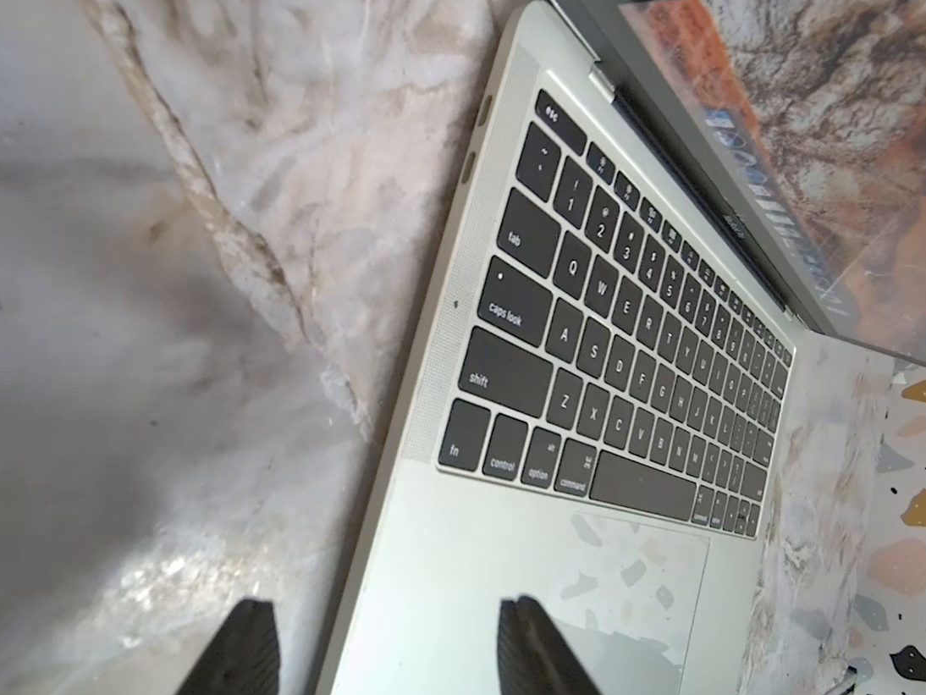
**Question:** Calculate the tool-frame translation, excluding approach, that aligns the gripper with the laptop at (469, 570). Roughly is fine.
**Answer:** Aligning the claw with the laptop at (469, 570) in the tool frame takes 2 cm to the right and 5 cm down.

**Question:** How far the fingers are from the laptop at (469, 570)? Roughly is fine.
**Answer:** Distance from the claw tips to the laptop at (469, 570) is estimated at 7 cm.

